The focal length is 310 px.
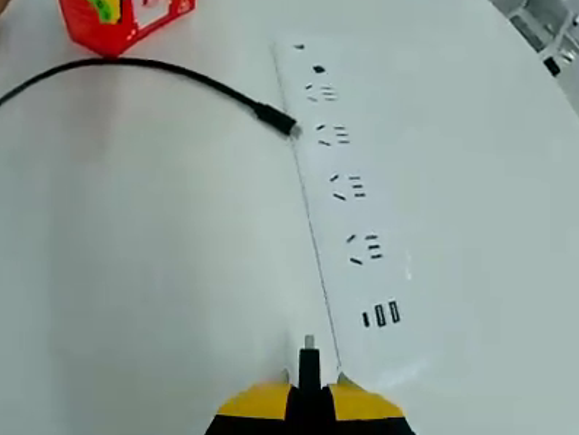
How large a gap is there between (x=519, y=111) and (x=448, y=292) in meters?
0.295

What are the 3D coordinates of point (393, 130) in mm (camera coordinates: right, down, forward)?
(79, -68, 223)

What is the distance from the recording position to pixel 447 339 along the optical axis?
0.168 m

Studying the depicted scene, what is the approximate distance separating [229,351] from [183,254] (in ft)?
0.185

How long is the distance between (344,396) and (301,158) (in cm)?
14.6

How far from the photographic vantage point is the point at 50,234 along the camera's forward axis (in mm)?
146

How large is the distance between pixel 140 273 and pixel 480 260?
22.6 cm

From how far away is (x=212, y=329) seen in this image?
147 millimetres

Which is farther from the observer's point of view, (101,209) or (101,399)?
(101,209)

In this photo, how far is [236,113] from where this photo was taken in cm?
20.1

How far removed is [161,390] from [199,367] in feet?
0.081

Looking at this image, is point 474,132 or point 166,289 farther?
point 474,132

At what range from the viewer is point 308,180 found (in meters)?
0.190

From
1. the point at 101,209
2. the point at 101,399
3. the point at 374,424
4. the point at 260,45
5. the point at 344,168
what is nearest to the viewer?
the point at 374,424

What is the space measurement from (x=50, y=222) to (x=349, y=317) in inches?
7.42

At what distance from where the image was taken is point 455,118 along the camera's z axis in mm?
251

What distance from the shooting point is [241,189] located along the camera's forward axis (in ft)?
0.589

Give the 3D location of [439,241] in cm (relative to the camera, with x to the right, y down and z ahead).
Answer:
(10.3, 1.6, 19.4)

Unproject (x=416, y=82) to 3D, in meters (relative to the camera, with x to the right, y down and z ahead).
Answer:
(0.119, -0.131, 0.258)

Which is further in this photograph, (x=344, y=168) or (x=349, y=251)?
(x=344, y=168)

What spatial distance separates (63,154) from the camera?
6.54 inches

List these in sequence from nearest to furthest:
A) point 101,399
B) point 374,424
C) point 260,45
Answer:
point 374,424 → point 101,399 → point 260,45

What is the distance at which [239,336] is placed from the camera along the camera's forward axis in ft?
0.486
